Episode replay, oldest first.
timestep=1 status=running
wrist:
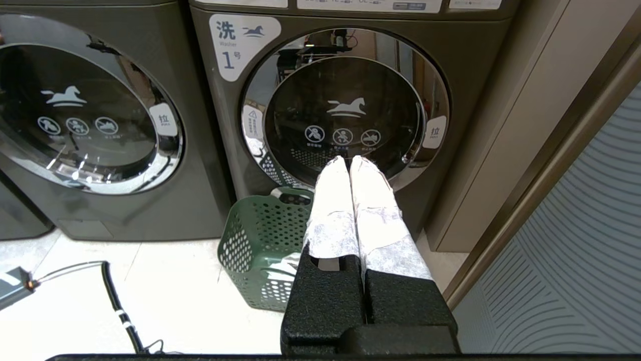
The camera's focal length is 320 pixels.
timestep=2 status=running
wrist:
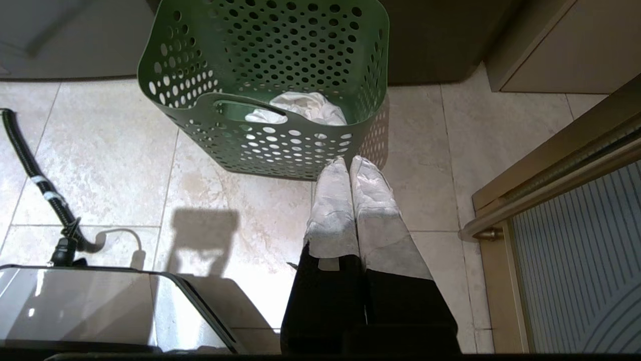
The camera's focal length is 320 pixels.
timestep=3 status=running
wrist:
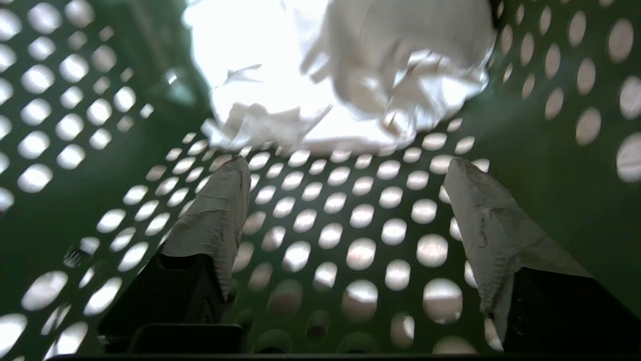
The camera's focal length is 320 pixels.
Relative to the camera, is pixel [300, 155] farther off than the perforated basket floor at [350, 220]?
yes

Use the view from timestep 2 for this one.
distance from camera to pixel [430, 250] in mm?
694 mm

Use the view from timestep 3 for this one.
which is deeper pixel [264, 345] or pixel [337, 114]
pixel [337, 114]

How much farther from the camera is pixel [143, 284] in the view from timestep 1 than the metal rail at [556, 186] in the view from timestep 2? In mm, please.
752 mm

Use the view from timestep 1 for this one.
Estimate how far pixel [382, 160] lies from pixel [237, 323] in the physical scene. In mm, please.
699 mm

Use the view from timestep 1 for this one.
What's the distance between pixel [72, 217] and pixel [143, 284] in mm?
339 mm

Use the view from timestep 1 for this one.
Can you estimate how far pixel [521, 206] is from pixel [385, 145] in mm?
426 mm

